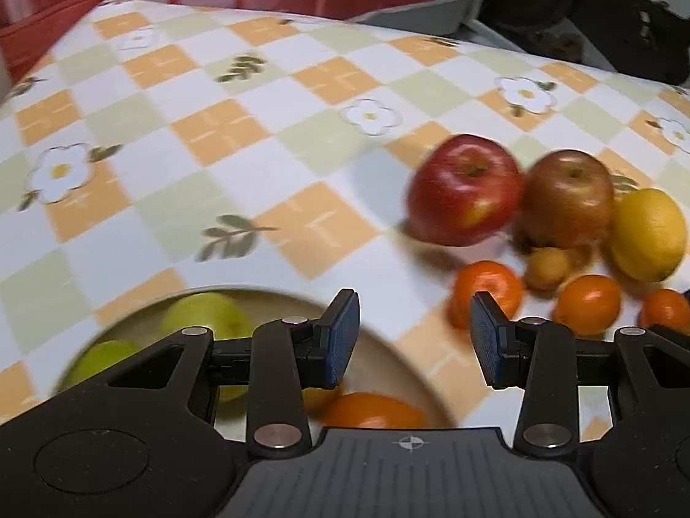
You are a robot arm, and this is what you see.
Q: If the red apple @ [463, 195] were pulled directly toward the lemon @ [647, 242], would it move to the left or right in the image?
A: right
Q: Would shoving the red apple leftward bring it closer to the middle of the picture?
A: yes
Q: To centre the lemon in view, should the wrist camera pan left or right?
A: right
